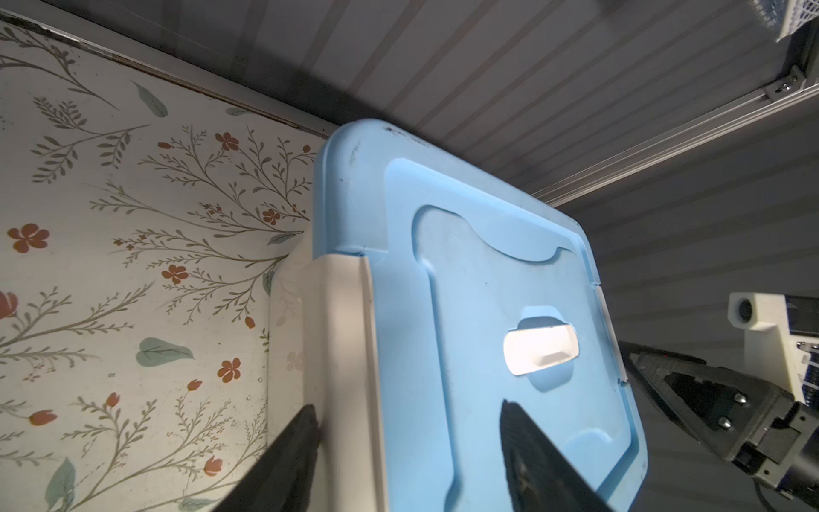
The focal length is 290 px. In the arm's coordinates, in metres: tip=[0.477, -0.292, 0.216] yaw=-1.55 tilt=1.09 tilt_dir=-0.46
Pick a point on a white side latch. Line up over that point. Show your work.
White side latch: at (341, 354)
Where the gripper would land: (371, 420)
Offset right in the picture: about -0.014 m
Offset up in the picture: about 0.020 m
Picture right, in the arm's axes = (cos(yaw), sin(yaw)) = (cos(-1.55), sin(-1.55)) = (0.021, -1.000)
Picture up, in the arm's axes = (-sin(yaw), cos(yaw)) = (1.000, 0.021)
Move = offset right * picture right + offset up * picture up = -0.014 * (0.021, -1.000) + 0.020 * (1.000, 0.021) = (0.020, 0.014) m
Goal = tip + move = (0.477, -0.292) + (0.020, 0.014) = (0.497, -0.278) m
Length of the move = sqrt(0.020^2 + 0.014^2) = 0.024 m
Lined up before the move (within 0.02 m)? 0.024 >= 0.02, so no
